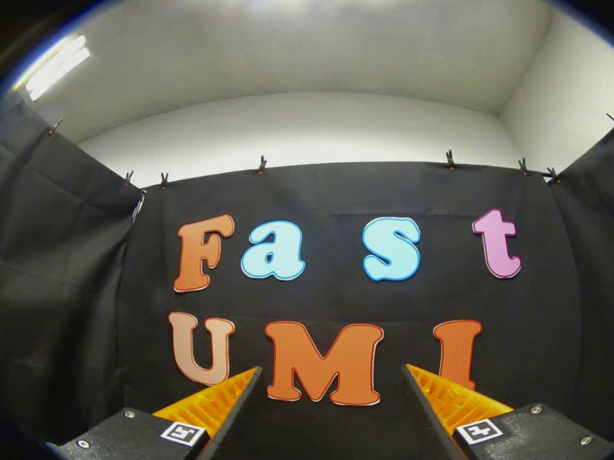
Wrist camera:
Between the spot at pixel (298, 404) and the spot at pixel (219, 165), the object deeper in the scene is the spot at pixel (219, 165).
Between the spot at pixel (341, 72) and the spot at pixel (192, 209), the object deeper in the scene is the spot at pixel (341, 72).
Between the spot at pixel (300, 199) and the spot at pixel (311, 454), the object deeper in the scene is the spot at pixel (300, 199).
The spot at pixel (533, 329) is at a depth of 0.62 meters.
